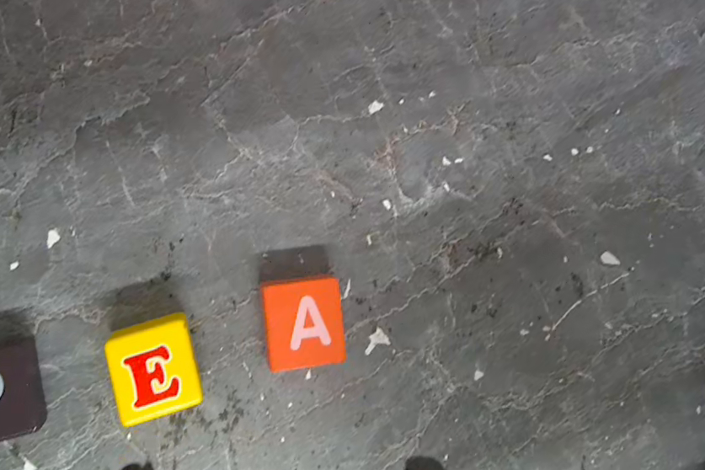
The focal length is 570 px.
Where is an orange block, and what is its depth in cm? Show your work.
Location: (300, 304)
Opposite edges: (266, 328), (343, 320)
Size in pixels = sqrt((343 - 266)^2 + (328 - 320)^2) = 77 px
True size: about 2.9 cm
Depth = focal length * true size / size in pixels = 570 * 2.9 / 77 = 21.5 cm
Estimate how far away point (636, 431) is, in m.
0.246
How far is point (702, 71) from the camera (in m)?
0.265
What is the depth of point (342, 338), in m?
0.214
